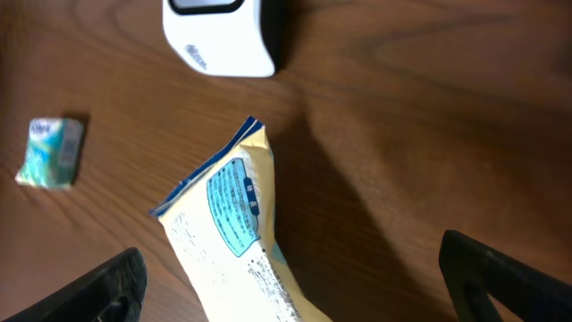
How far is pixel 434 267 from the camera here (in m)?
0.193

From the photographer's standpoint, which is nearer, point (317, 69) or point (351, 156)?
point (351, 156)

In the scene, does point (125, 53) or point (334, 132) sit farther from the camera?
point (125, 53)

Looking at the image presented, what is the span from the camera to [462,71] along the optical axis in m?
0.208

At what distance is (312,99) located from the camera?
0.801 ft

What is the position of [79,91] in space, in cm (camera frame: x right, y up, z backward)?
(-24.8, 8.3, -34.9)

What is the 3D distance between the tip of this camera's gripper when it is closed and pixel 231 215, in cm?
7.9

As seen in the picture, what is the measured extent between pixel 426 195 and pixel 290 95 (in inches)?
5.28

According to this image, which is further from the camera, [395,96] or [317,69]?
[317,69]

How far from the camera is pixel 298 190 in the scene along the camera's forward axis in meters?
0.234

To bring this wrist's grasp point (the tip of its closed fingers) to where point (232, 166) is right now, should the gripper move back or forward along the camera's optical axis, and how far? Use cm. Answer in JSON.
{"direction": "forward", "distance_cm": 7.9}

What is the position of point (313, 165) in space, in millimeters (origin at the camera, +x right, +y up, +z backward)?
(24, -4, -234)

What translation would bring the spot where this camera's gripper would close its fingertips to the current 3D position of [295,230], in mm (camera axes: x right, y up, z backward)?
(10, -21, -135)

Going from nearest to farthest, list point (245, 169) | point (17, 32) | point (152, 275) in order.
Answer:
point (245, 169), point (152, 275), point (17, 32)

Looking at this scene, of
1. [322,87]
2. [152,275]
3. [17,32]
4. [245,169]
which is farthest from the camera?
[17,32]

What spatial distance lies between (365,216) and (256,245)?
0.092 m

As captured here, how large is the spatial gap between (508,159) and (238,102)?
0.698ft

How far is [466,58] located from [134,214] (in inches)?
12.52

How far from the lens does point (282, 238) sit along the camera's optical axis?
0.232m

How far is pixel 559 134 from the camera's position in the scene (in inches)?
7.18

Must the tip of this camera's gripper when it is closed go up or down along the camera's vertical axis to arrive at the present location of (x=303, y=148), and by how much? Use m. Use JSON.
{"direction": "up", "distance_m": 0.044}

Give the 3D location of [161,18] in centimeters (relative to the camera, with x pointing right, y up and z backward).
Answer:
(-13.7, 15.9, -32.3)

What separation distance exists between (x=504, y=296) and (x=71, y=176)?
385mm

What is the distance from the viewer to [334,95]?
0.238 meters

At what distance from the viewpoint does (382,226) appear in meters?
0.208

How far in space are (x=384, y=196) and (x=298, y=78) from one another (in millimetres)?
122

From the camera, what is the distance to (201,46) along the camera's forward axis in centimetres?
23.1
